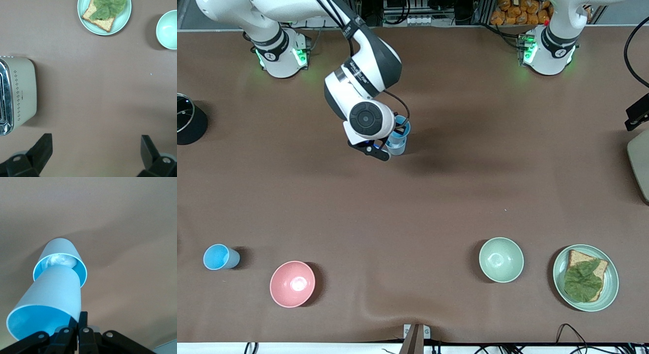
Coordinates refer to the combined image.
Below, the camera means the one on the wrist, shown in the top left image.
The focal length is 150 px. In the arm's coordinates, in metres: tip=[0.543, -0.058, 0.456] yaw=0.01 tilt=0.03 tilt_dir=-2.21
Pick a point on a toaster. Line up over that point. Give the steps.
Toaster: pixel (7, 94)
Spot straight below the gripper: (106, 88)
Gap right in the image ~ -0.294 m
Gap up in the image ~ 0.011 m (measured in the arm's xy plane; from this camera angle, the point appears below the landing spot)
Image right, in the arm's axes = (cos(yaw), sin(yaw)) = (cos(0.01), sin(0.01)) = (1.000, 0.010)
Image up, in the arm's axes = (-sin(yaw), cos(yaw)) = (-0.010, 1.000)
Move = gap right * image right + gap up * image up = -0.294 * (1.000, 0.010) + 0.011 * (-0.010, 1.000) = (-0.294, 0.008) m
Target = tip + move = (0.543, -0.058) + (-0.294, 0.008) = (0.249, -0.050) m
Distance to move = sqrt((-0.294)**2 + 0.008**2) = 0.294 m
Lined up before the move (within 0.02 m)? 0.294 >= 0.02, so no
